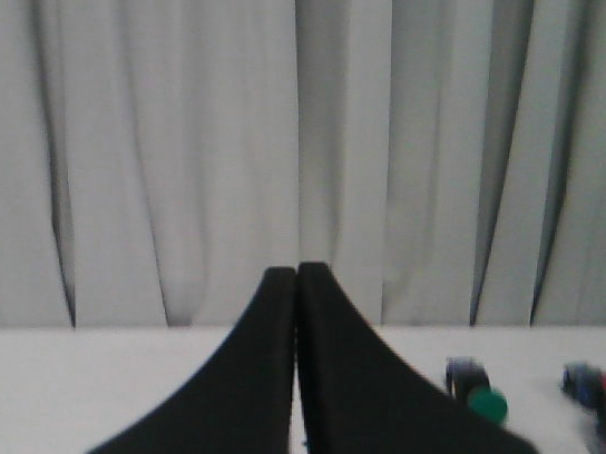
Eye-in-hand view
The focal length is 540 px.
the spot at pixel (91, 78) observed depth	0.587 m
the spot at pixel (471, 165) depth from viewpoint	0.645 m
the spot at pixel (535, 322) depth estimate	0.735 m
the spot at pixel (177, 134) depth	0.628 m
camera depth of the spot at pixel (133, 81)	0.602 m
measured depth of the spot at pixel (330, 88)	0.615 m
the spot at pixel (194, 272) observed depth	0.681 m
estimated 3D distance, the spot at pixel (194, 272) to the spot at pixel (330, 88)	0.278 m
